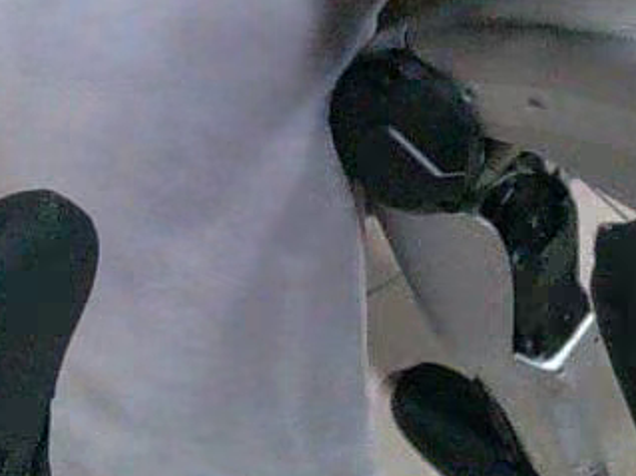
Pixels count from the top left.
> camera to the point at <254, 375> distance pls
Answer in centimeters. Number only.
45.5
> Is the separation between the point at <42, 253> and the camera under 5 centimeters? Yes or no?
no
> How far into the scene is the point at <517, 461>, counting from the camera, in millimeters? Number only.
579
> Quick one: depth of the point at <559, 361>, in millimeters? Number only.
457
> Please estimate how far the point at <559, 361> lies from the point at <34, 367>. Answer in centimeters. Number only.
41.1
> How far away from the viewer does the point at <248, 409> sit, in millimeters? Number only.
473
